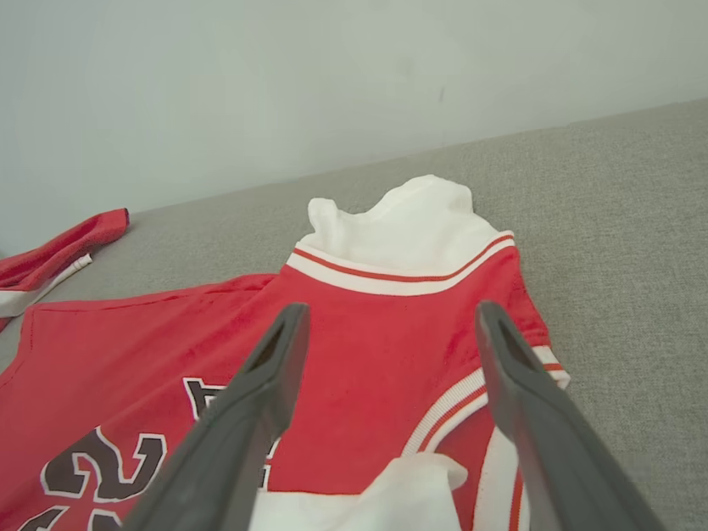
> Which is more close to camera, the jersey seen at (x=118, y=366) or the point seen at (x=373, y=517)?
The point seen at (x=373, y=517)
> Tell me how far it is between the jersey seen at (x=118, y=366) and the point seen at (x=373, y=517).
231 mm
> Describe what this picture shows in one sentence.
A red and white jersey with dark, white-outlined lettering lies partly folded on a grey surface, with two blurry gripper fingers in the foreground.
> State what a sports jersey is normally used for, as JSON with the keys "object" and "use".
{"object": "sports jersey", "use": "worn on the upper body for playing sports or supporting a team"}
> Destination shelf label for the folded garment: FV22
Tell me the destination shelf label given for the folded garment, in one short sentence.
The destination shelf label is FV22.
